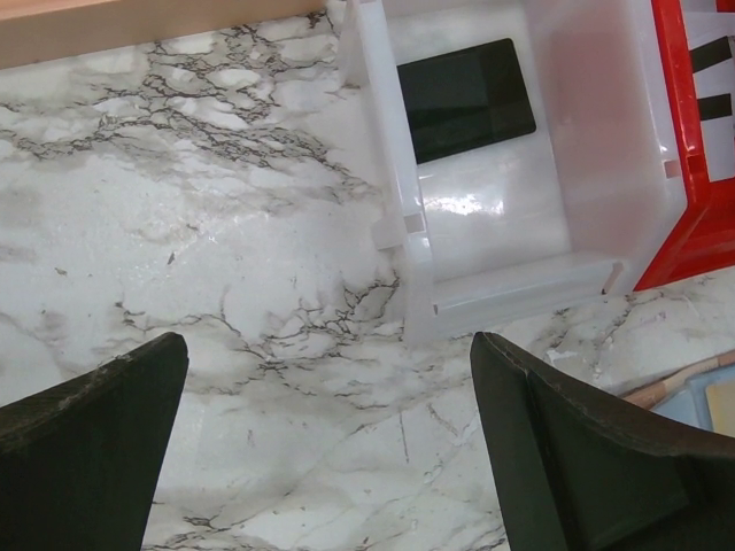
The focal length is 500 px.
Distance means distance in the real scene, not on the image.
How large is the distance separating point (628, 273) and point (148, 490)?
0.731ft

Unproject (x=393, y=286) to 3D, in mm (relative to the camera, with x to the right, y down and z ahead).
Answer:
(14, 6, 272)

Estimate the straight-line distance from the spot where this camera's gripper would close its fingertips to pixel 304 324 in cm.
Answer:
12.0

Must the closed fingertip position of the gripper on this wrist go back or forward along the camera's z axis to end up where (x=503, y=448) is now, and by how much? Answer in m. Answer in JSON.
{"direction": "back", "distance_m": 0.027}

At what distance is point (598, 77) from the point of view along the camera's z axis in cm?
23.1

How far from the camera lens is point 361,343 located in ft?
0.888

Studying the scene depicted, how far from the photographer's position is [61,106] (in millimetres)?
248

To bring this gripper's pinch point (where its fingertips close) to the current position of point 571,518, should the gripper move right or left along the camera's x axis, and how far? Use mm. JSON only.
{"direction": "right", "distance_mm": 46}

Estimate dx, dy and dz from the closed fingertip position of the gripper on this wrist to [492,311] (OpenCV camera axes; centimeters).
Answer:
(7.2, -0.3, 9.5)

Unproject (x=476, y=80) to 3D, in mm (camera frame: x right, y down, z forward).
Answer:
(59, -106, 273)

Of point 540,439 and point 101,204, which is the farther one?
point 101,204

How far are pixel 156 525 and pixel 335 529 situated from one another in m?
0.096

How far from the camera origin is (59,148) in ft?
0.815

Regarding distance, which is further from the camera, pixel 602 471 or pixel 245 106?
pixel 245 106

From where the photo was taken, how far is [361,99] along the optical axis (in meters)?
0.268

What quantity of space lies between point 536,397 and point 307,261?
0.181m

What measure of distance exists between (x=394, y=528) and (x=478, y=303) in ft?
0.456

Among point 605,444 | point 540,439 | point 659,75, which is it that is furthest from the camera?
point 659,75

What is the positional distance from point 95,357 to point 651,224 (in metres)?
0.274

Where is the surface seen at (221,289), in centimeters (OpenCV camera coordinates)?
(-7.7, 0.8, 26.0)

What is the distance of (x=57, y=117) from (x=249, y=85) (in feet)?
0.323

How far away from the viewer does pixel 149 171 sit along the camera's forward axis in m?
0.254

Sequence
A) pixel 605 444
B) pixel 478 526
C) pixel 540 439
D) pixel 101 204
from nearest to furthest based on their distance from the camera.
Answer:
pixel 605 444 < pixel 540 439 < pixel 101 204 < pixel 478 526

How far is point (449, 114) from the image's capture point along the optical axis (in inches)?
10.71

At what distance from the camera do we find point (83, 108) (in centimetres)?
25.0

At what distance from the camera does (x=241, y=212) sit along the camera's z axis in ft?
0.856

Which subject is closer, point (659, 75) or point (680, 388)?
point (659, 75)
